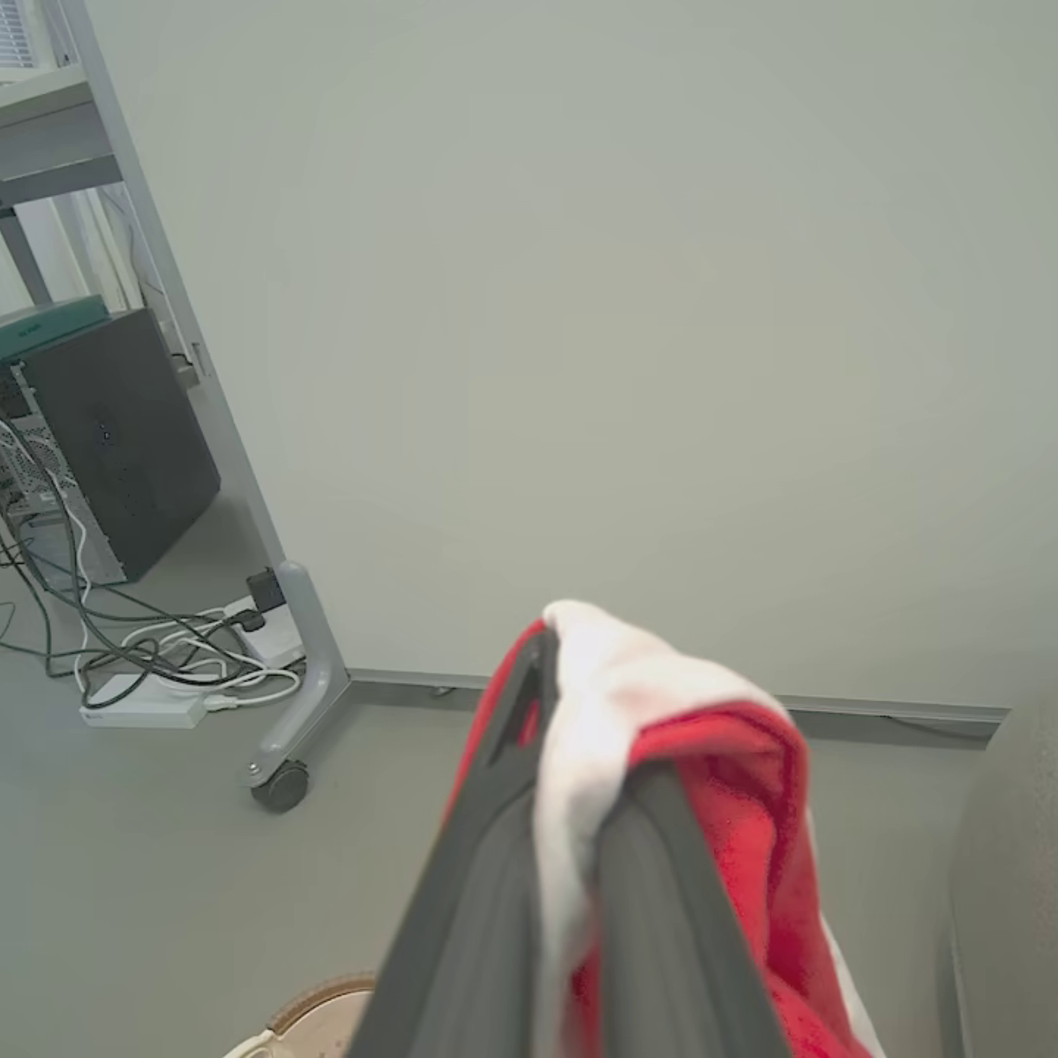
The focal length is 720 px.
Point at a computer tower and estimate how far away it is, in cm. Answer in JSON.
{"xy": [88, 394], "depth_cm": 141.6}
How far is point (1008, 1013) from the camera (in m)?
0.370
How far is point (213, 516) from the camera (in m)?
1.761
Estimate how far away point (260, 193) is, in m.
0.649
